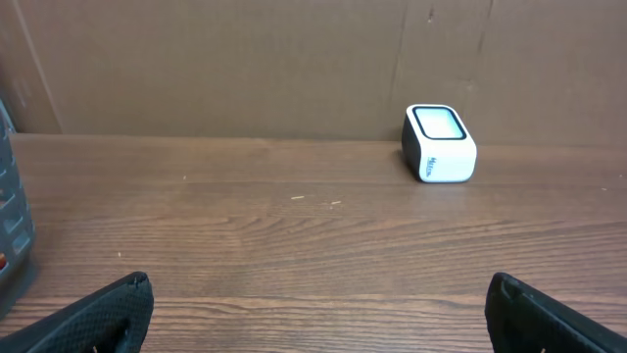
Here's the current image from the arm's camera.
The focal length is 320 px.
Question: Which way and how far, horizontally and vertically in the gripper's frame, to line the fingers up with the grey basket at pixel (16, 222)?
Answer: 25 cm left and 8 cm down

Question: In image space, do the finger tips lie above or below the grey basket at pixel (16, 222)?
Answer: below

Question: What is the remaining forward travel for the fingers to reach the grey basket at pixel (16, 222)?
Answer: approximately 15 cm

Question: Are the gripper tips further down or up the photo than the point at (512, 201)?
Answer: down

